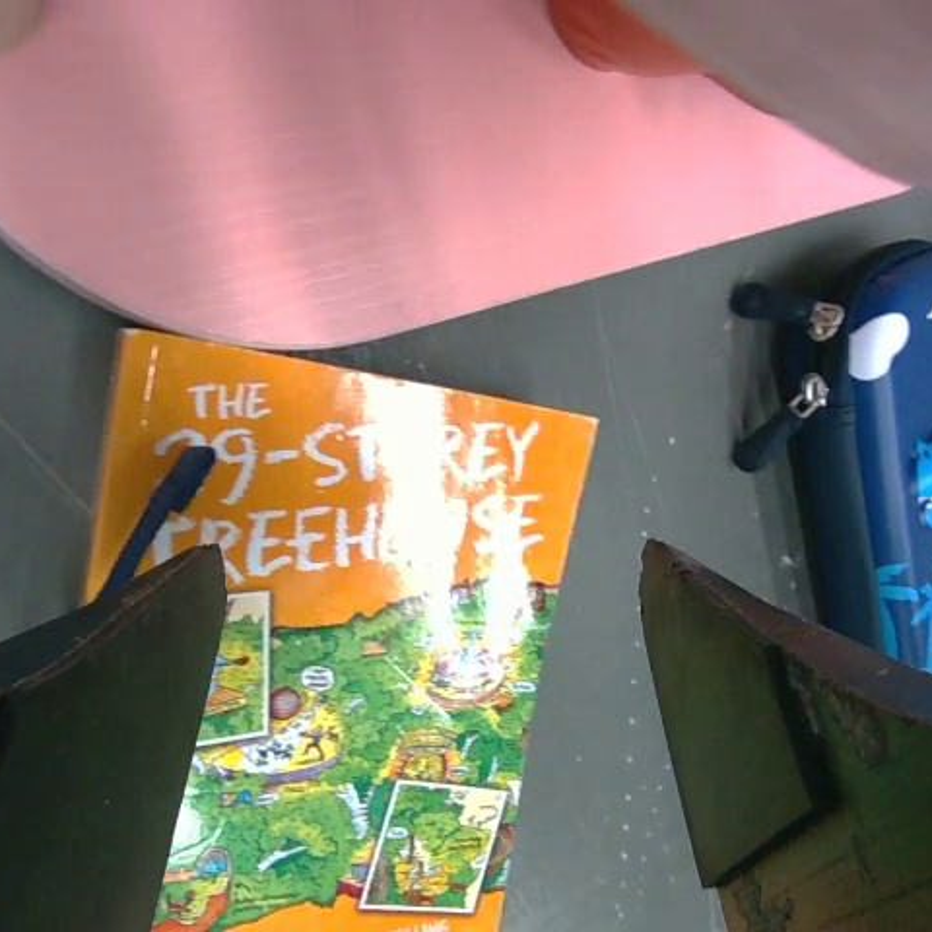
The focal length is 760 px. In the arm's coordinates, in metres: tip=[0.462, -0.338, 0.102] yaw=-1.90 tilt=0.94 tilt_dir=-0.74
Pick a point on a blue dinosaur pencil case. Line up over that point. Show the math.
Blue dinosaur pencil case: at (890, 418)
Where the gripper would land: (332, 534)
Offset right in the picture ~ 0.203 m
Offset up in the picture ~ 0.030 m
Picture right, in the arm's axes = (cos(yaw), sin(yaw)) = (cos(-1.90), sin(-1.90)) = (-0.323, -0.946)
Picture up, in the arm's axes = (-sin(yaw), cos(yaw)) = (0.946, -0.323)
Move = offset right * picture right + offset up * picture up = 0.203 * (-0.323, -0.946) + 0.030 * (0.946, -0.323) = (-0.037, -0.202) m
Target = tip + move = (0.462, -0.338) + (-0.037, -0.202) = (0.425, -0.540) m
Length of the move = sqrt((-0.037)**2 + (-0.202)**2) = 0.205 m
Already lined up (within 0.02 m)? 0.205 >= 0.02, so no
